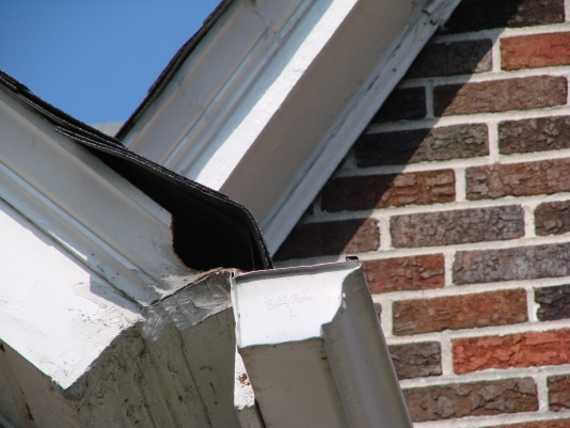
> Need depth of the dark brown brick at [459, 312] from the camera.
1.42 meters
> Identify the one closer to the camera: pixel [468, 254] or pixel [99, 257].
pixel [99, 257]
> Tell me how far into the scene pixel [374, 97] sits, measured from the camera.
1.48 meters
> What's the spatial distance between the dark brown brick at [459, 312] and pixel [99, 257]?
0.59 meters
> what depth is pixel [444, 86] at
1.49 meters
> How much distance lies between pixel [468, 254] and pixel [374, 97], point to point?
0.27 meters
